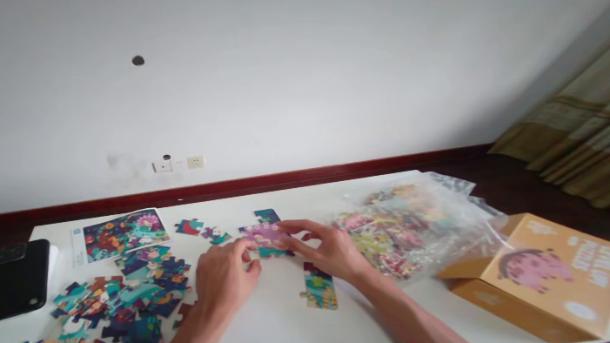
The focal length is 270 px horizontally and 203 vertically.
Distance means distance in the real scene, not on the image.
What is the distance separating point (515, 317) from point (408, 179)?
347mm

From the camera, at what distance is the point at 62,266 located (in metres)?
0.344

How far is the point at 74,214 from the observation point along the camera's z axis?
4.166 feet

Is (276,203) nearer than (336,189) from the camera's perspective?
Yes

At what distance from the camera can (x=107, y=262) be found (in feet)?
1.204

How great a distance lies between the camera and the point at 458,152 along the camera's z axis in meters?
2.414

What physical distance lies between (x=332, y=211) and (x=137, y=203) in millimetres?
1292

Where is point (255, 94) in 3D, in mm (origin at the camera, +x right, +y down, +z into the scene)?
(-264, -512, 1460)

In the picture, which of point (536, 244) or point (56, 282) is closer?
point (56, 282)

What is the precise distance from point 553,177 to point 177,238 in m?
2.390

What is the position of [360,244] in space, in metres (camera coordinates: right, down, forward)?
(0.091, 0.167, 0.504)

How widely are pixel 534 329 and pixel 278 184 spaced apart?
1643 millimetres

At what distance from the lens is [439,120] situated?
2010 millimetres

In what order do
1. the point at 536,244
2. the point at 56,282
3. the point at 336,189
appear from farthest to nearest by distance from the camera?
1. the point at 336,189
2. the point at 536,244
3. the point at 56,282

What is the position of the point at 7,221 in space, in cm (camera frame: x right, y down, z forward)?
(-165.2, 34.5, 105.3)

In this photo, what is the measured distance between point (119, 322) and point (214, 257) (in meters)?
0.187

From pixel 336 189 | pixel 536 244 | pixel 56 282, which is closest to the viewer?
pixel 56 282

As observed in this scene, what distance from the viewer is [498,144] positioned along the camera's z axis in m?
2.415

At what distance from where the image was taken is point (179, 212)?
1.690ft

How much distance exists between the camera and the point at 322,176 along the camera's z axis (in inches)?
82.38

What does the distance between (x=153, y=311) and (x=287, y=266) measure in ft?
0.767

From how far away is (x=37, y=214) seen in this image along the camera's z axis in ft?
3.680
